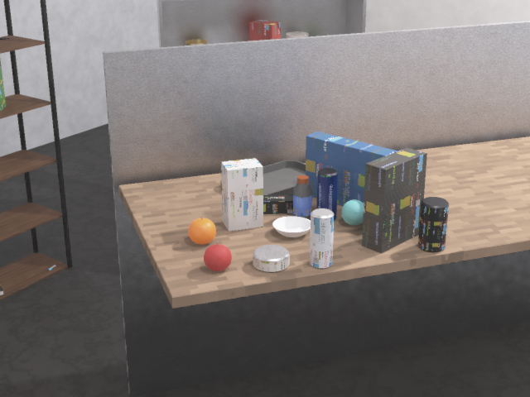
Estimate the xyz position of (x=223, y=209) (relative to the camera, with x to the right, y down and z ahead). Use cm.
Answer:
(-10.8, 2.9, 219.9)

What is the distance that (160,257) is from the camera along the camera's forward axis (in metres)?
2.03

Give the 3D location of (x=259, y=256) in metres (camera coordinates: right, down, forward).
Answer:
(-0.012, 0.134, 1.951)

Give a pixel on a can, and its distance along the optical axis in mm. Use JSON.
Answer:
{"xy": [433, 224], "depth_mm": 2017}

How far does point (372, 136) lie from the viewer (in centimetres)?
271.2

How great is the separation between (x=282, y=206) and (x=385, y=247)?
337 millimetres

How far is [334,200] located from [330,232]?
0.890ft

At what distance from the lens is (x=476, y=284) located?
3.07m

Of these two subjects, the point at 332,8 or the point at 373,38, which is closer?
the point at 373,38

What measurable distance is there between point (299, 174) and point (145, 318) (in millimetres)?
679

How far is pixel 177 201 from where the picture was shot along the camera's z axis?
2.35m

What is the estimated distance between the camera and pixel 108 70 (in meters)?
2.37

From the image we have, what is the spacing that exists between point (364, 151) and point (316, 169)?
178 millimetres

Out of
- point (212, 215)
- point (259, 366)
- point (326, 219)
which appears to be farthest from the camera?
point (259, 366)

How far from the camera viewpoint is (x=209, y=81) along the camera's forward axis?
8.108ft

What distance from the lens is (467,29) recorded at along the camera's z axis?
2.68 m

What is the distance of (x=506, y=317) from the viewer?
10.421 ft

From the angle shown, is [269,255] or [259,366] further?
[259,366]
